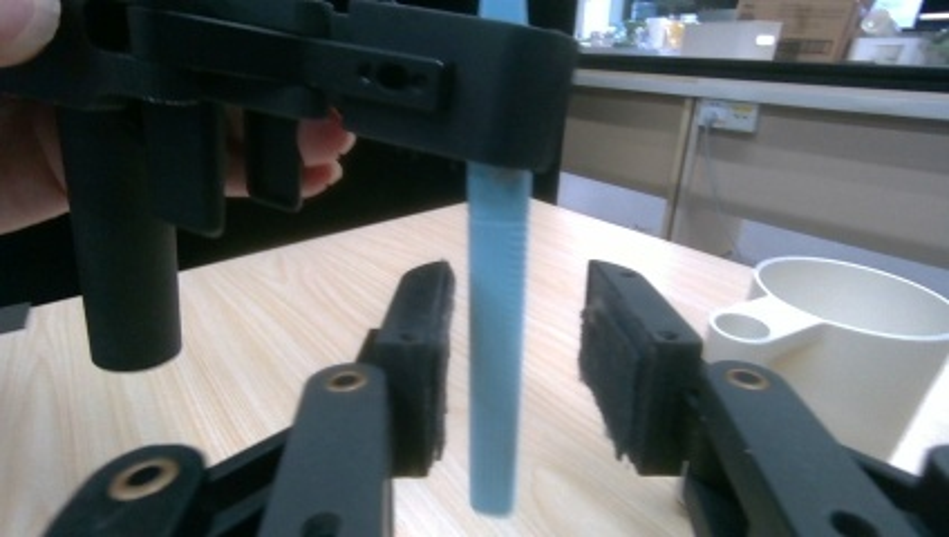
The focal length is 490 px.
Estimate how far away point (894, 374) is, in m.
0.184
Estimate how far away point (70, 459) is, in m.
0.245
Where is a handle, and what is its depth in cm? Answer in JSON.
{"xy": [498, 336], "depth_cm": 10.6}
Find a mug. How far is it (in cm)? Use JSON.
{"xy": [840, 336], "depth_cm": 18.4}
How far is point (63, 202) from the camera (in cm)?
14.8
